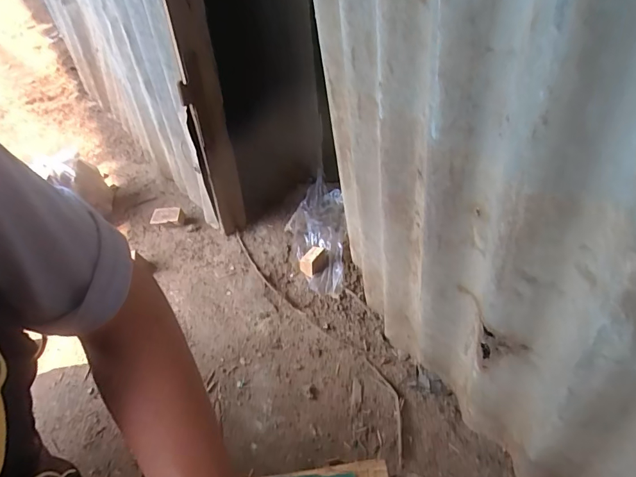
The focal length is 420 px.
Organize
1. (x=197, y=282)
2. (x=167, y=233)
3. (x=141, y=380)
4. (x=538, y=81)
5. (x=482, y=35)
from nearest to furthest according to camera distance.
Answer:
1. (x=538, y=81)
2. (x=482, y=35)
3. (x=141, y=380)
4. (x=197, y=282)
5. (x=167, y=233)

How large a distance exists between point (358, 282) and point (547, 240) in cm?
42.3

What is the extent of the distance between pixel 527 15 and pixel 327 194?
57.9 centimetres

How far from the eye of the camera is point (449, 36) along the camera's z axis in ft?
0.850

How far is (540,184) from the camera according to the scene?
252mm

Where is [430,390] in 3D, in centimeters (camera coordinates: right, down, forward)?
(14.6, 19.7, 54.0)

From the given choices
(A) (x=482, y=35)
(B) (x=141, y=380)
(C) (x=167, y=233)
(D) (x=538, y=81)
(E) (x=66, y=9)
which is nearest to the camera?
(D) (x=538, y=81)

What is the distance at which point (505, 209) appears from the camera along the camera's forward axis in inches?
11.12

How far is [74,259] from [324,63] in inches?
14.14

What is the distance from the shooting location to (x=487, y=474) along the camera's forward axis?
0.471 m

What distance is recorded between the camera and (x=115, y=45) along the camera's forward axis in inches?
29.19

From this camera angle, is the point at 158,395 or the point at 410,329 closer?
the point at 158,395

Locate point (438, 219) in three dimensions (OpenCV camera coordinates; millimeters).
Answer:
(103, -16, 355)

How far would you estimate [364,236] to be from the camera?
564 mm

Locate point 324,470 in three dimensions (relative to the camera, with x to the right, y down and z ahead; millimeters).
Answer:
(7, 245, 439)

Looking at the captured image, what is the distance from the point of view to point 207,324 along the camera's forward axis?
2.094 ft

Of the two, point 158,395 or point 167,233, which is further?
point 167,233

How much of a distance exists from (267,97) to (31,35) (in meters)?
1.582

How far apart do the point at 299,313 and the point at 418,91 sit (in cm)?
41.7

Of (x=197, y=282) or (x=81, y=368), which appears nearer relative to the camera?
(x=81, y=368)

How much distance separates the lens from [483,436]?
19.70 inches

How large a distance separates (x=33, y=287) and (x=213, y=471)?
0.176m

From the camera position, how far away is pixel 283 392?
559 millimetres
